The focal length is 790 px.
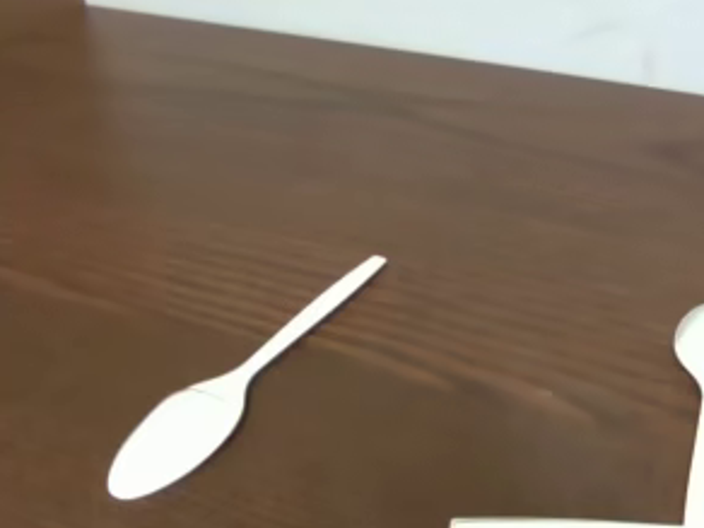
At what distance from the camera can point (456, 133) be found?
20.46 inches

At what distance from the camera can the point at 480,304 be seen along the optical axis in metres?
0.371

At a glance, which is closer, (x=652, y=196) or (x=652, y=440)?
(x=652, y=440)

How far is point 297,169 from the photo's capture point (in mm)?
490

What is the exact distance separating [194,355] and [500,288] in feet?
0.479

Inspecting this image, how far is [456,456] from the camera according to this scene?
0.297 m

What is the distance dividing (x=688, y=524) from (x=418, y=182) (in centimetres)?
26.5

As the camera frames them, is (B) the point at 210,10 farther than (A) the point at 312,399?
Yes

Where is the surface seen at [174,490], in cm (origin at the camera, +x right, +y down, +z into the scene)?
(-6.4, 8.4, 29.7)

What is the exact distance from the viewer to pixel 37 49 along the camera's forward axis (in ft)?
2.195

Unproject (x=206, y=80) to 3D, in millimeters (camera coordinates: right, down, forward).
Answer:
(-103, -133, 605)

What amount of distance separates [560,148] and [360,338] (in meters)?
0.217

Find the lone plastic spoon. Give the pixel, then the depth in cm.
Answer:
(189, 435), 31.7 cm

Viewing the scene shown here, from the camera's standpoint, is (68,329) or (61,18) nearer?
(68,329)

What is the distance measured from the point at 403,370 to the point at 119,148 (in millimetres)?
275

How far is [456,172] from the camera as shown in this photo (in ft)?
1.567

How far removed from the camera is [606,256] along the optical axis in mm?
398

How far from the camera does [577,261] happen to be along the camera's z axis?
396 mm
